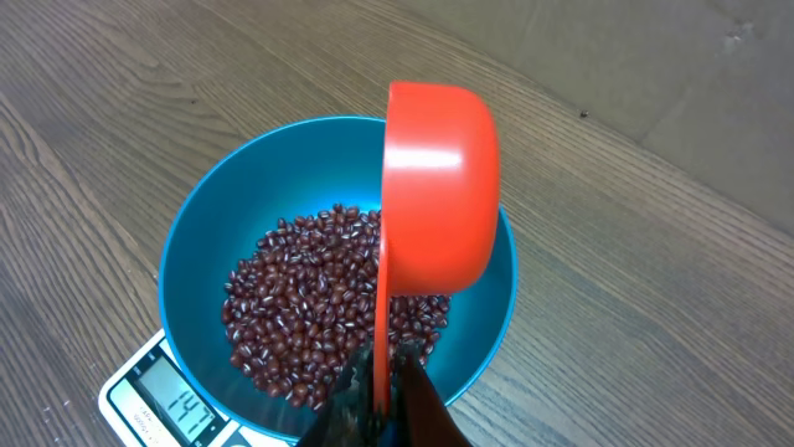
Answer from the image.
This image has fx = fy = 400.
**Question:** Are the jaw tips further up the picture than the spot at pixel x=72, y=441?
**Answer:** Yes.

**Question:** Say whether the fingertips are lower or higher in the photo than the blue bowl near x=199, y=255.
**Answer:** Lower.

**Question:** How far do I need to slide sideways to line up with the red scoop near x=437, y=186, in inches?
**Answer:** Right by 0.4 in.

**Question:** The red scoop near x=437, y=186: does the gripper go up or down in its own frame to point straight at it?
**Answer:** Up.

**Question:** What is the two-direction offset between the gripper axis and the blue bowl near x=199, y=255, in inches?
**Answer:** Left by 4.0 in / down by 1.2 in.

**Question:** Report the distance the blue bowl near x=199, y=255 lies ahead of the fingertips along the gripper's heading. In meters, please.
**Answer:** 0.109 m.

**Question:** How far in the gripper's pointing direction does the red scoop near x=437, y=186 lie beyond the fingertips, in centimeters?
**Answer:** 1.7 cm.

